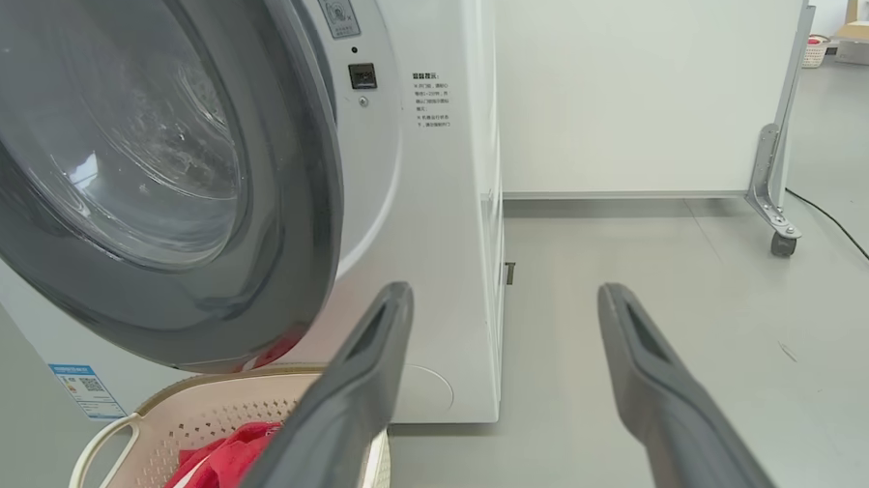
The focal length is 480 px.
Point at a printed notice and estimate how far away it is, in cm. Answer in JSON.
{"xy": [433, 100], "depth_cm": 38.0}
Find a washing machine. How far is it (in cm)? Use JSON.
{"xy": [180, 144], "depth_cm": 45.2}
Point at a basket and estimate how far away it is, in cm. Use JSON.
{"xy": [201, 407], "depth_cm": 53.6}
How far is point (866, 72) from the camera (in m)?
2.330
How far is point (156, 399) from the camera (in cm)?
50.3
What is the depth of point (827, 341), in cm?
73.4
